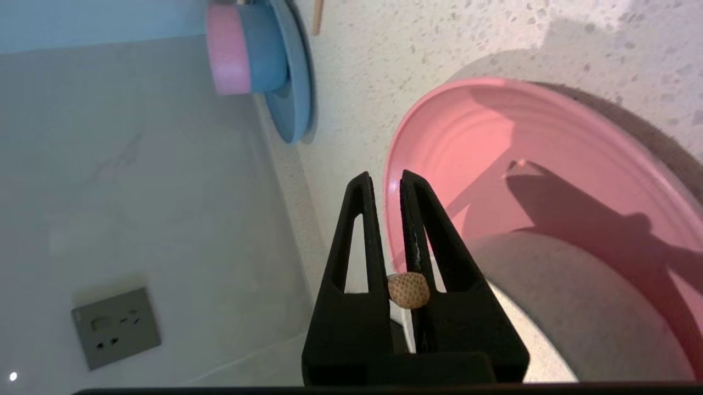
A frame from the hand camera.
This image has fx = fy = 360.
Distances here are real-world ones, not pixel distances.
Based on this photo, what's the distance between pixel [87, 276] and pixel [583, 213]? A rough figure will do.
About 22 inches
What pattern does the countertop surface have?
The countertop is pale with scattered grey speckles.
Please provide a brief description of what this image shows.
A black two-fingered gripper is positioned above a speckled pale surface holding pink and blue tableware, with a grey wall and an electrical socket to the left.
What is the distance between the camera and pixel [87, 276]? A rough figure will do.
About 19 inches
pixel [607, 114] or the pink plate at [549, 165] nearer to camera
Pixel [607, 114]
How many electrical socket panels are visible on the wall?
One panel
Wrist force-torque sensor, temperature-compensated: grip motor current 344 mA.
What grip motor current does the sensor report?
The reported grip motor current is 344 mA.
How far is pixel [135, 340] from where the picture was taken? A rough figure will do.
About 19 inches
